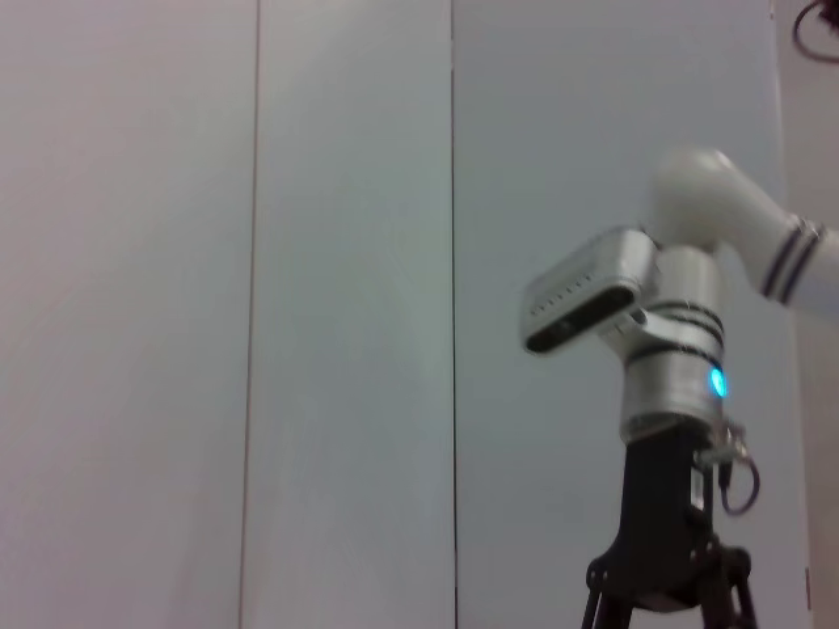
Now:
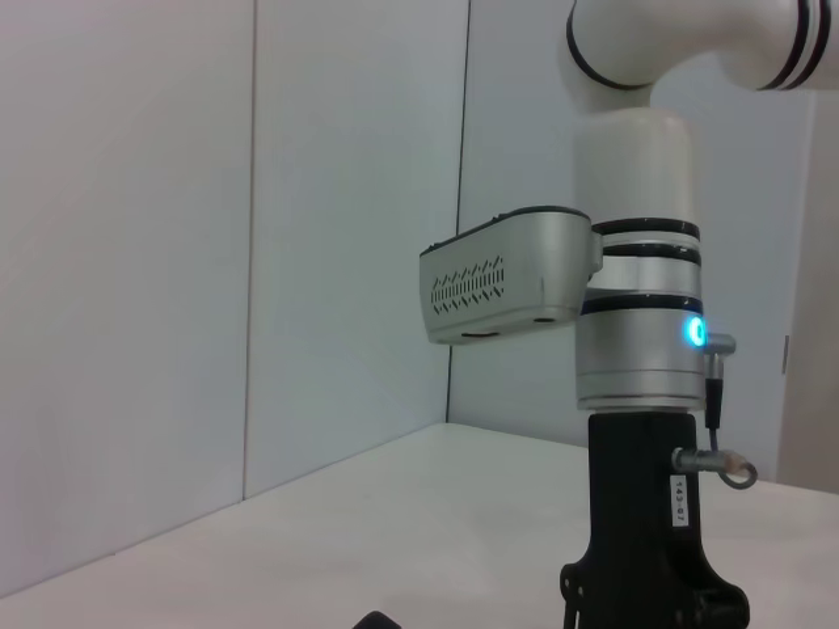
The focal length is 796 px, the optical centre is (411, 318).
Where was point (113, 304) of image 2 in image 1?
[98, 596]
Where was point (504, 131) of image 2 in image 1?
[494, 367]
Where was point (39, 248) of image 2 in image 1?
[25, 545]
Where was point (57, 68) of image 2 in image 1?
[55, 361]
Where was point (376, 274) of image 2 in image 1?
[375, 523]
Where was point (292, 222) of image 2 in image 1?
[288, 480]
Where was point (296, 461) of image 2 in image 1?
out of view
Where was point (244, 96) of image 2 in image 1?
[240, 362]
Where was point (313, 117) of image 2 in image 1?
[308, 373]
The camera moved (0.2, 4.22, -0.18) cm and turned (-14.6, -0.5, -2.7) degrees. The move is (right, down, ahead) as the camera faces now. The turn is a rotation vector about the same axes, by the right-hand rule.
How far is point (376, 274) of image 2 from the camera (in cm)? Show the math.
In image 1: (375, 523)
Lens distortion: small
Corrected for the turn = (375, 523) rotated by (14.6, 0.5, 2.7) degrees = (378, 314)
Disparity in y = 314 - 274 = 40 px
Pixels from centre = 314 - 318 = -4 px
Depth = (focal length * move down - pixels from centre * move ahead) / disparity = (796 * 4.22 - (-4) * (-0.18)) / 40 = (3359.12 - 0.72) / 40 = 3358.4 / 40 = 84.0 cm
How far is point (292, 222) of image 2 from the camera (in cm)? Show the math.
In image 1: (288, 480)
Lens distortion: small
Corrected for the turn = (288, 480) rotated by (14.6, 0.5, 2.7) degrees = (295, 269)
Disparity in y = 269 - 222 = 47 px
Pixels from centre = 269 - 318 = -49 px
Depth = (focal length * move down - pixels from centre * move ahead) / disparity = (796 * 4.22 - (-49) * (-0.18)) / 47 = (3359.12 - 8.82) / 47 = 3350.3 / 47 = 71.3 cm
